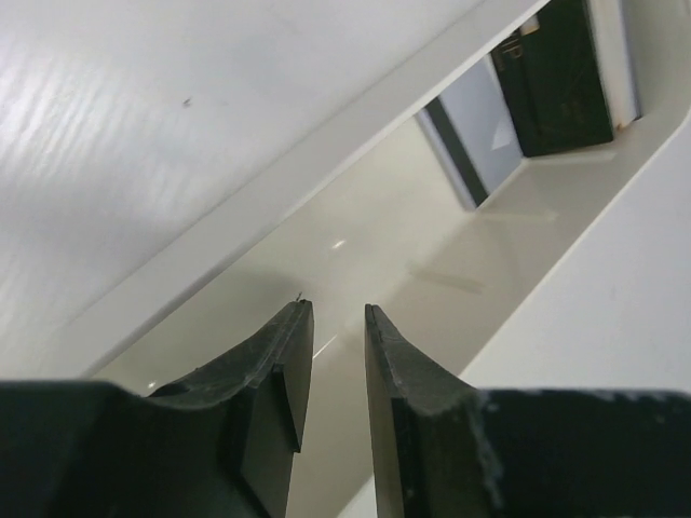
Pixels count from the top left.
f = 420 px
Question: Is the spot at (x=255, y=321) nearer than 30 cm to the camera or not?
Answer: Yep

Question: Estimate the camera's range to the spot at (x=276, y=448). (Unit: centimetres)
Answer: 8.8 cm

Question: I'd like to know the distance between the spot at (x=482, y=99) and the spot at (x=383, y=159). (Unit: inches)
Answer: 3.1 in

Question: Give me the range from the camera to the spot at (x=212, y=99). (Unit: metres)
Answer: 0.181 m

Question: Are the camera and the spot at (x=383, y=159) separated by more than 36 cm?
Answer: Nope

